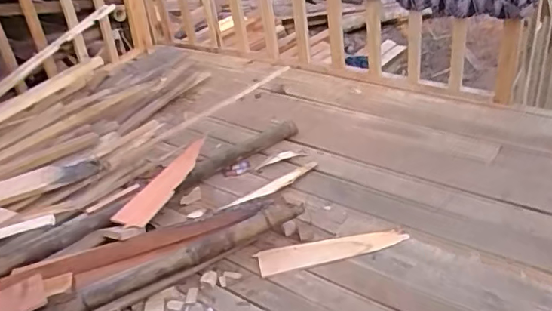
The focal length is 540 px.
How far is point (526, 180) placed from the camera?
189.6 cm

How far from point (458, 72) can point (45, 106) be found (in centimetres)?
193.5

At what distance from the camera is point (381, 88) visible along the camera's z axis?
2.488 m

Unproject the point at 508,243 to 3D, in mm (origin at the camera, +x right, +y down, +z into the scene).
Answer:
(726, 274, 1679)

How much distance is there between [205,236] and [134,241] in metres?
0.260

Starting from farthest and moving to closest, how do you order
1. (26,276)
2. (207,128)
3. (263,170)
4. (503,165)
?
1. (207,128)
2. (263,170)
3. (503,165)
4. (26,276)

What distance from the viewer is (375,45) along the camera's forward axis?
2.545m

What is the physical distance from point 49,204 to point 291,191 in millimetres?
922

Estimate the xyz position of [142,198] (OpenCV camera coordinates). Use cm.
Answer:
(-51.4, 16.7, 207.6)

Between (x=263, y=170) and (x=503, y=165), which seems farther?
(x=263, y=170)

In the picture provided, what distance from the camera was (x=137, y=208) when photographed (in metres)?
2.040

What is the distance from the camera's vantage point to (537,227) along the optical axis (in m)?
1.708

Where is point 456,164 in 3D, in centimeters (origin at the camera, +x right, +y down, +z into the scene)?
(67.9, 3.3, 202.1)

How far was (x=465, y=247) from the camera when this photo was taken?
1.695m

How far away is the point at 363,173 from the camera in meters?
2.093

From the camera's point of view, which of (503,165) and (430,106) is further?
(430,106)

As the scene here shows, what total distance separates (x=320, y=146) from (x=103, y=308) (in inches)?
43.00

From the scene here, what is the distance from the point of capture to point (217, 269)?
5.758 feet

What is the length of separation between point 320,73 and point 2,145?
59.45 inches

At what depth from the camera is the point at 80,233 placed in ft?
6.460

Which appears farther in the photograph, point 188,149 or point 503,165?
point 188,149

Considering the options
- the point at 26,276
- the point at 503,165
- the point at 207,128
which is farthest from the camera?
the point at 207,128

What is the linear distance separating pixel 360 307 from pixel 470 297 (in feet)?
1.025
